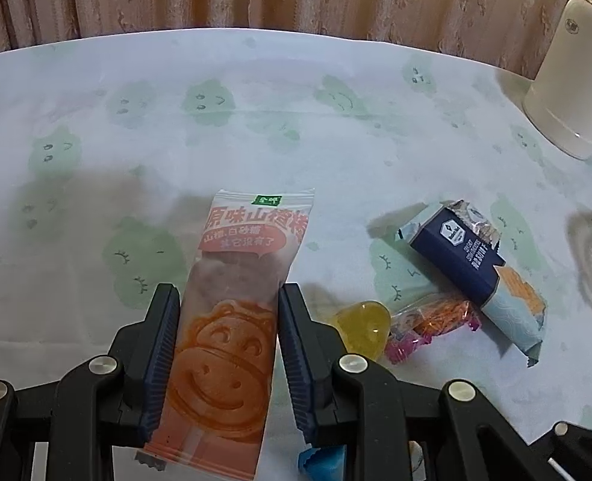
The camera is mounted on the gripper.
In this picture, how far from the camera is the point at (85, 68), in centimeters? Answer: 27.5 centimeters
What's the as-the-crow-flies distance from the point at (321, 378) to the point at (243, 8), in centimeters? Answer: 84.6 centimeters
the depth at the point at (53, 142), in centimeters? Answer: 23.4 centimeters
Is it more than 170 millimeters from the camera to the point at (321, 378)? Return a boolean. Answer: False
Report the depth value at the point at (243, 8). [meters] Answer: 0.711 meters
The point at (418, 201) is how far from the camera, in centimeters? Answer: 26.3 centimeters
